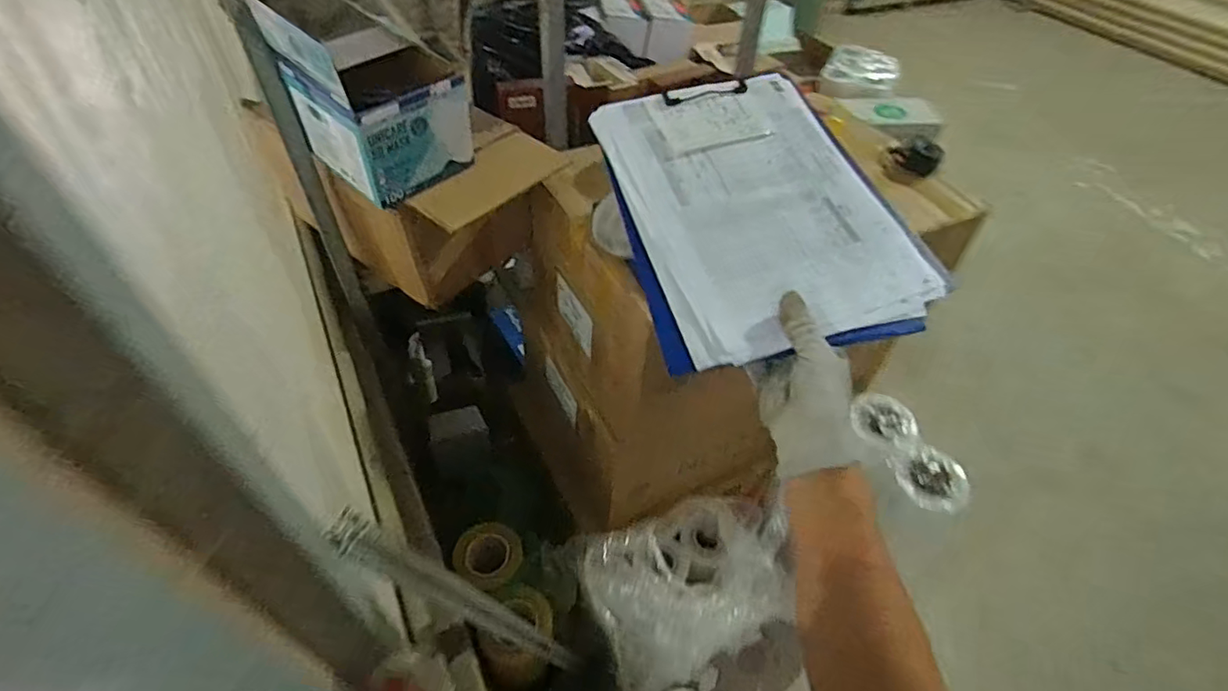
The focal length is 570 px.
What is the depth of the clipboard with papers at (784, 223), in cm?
53.6
